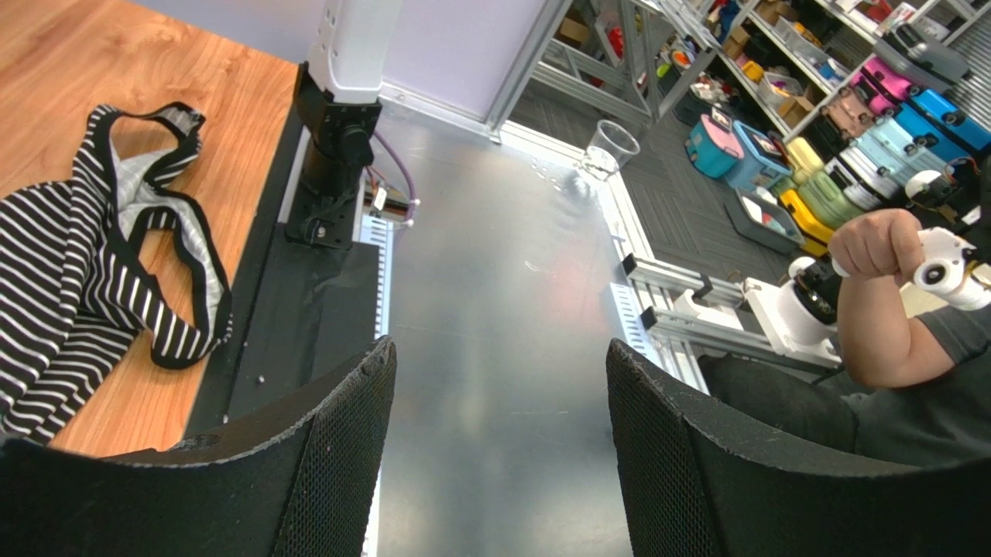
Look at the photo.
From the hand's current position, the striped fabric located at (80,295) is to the left.
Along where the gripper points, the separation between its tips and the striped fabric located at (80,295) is 154 millimeters.
